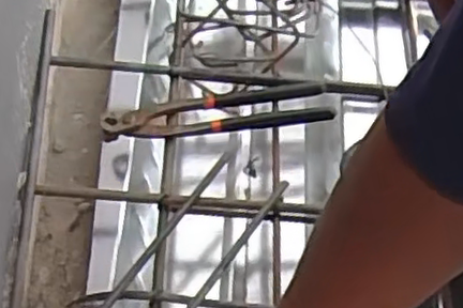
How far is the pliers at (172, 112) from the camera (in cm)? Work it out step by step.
Opposite edges: (102, 136), (333, 111)
Physical size across the view ≈ 22.6 cm
Size in the image = √((333 − 102)² + (136 − 111)²) = 232 px
Focal length ≈ 720 px
Distance from the camera = focal length × physical size ÷ size in the image = 720 × 22.6 ÷ 232 = 70.1 cm
